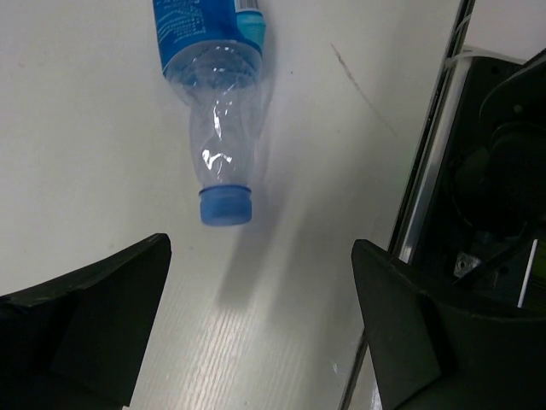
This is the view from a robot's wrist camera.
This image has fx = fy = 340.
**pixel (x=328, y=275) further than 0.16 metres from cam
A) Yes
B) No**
A)

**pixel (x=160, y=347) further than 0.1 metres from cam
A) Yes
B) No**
A)

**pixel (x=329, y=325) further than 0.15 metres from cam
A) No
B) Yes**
B)

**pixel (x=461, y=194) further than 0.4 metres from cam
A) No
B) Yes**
A)

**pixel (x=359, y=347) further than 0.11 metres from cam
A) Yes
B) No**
A)

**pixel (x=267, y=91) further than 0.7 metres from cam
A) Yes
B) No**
B)

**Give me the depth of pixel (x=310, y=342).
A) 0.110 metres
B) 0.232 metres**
B)

